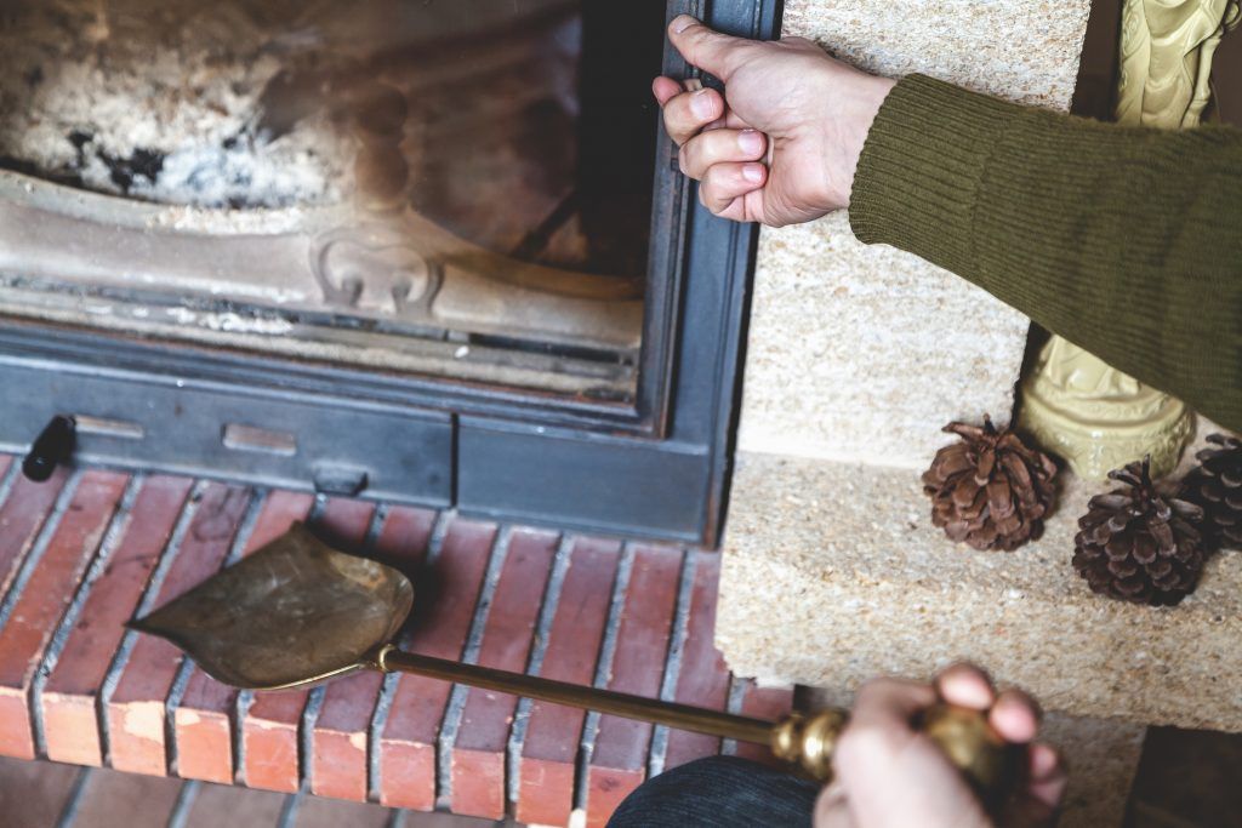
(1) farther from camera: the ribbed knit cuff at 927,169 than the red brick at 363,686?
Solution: no
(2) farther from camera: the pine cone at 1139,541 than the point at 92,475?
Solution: no
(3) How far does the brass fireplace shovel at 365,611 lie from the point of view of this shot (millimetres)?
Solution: It's about 1151 millimetres away.
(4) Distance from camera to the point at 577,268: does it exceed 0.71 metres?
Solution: yes
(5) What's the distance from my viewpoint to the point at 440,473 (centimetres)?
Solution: Close to 121.4 centimetres.
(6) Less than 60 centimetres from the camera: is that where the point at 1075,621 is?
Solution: no
